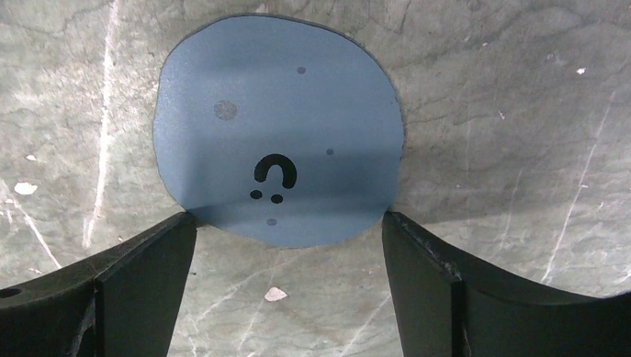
foreground pick, the blue coaster @ column 278, row 129 vs the spot at pixel column 535, row 197: blue coaster @ column 278, row 129
camera-to-spot at pixel column 293, row 111 distance (millimeters): 124
the spot at pixel column 328, row 157 z distance from camera (millimeters): 134
estimated 3D distance, the spot at pixel column 133, row 301 to the blue coaster @ column 278, row 129 (millimeters): 64
depth diff the spot at pixel column 361, row 224 - the spot at pixel column 133, row 301 (millimeters): 57
